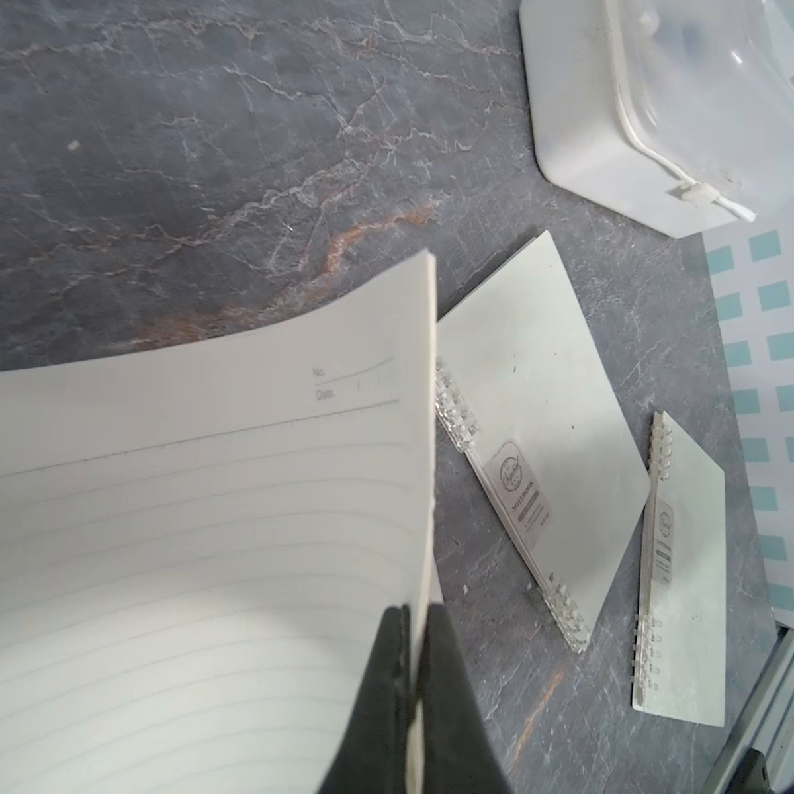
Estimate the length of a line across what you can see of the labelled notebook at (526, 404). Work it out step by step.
Actual size: about 21.4 cm
Endpoints: (479, 286), (604, 598)
Apparent size = sqrt((604 - 479)^2 + (598 - 286)^2) = 336 px
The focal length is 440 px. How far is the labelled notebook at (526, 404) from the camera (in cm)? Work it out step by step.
Depth = focal length * actual size / apparent size = 440 * 21.4 / 336 = 28.0 cm
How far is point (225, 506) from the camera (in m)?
0.160
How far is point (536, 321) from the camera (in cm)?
28.7
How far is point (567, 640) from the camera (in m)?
0.274
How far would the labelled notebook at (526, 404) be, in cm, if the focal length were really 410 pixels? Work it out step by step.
Depth = focal length * actual size / apparent size = 410 * 21.4 / 336 = 26.1 cm
